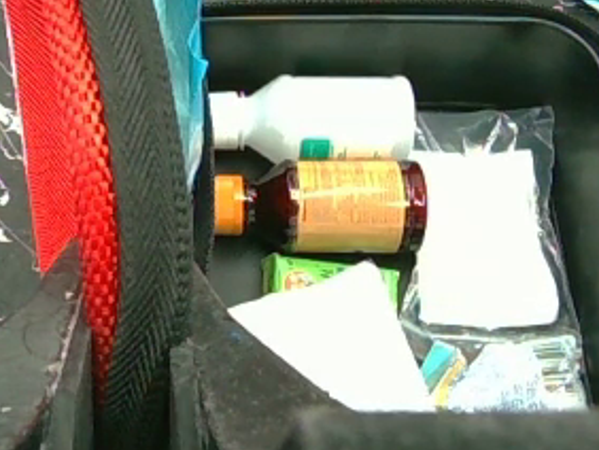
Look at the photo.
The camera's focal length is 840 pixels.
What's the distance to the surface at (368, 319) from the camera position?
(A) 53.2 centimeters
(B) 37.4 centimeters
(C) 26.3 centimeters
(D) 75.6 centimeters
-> (B) 37.4 centimeters
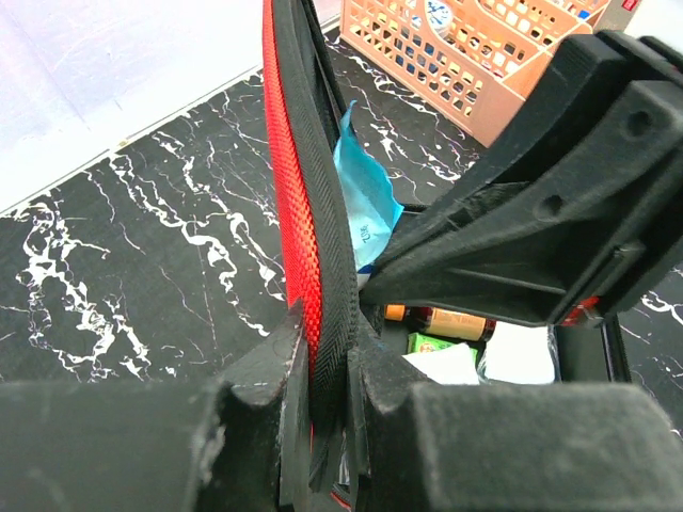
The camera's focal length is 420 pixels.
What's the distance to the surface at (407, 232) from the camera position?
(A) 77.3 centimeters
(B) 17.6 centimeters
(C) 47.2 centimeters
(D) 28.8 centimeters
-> (B) 17.6 centimeters
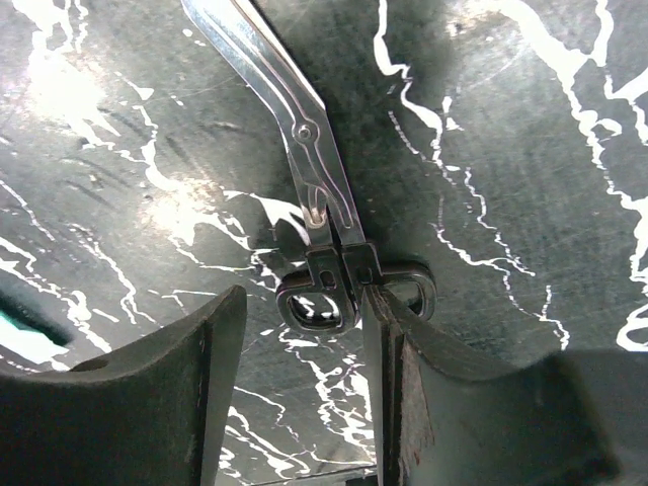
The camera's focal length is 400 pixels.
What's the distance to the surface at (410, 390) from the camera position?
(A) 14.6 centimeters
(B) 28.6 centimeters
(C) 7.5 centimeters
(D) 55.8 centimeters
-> (C) 7.5 centimeters
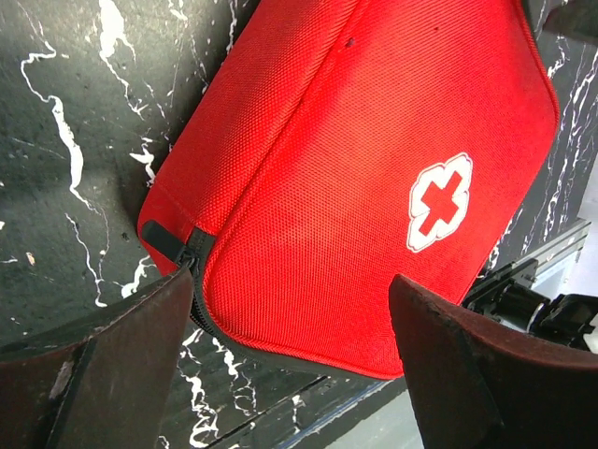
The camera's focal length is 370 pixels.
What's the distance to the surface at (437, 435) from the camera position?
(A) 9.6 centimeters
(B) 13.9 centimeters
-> (A) 9.6 centimeters
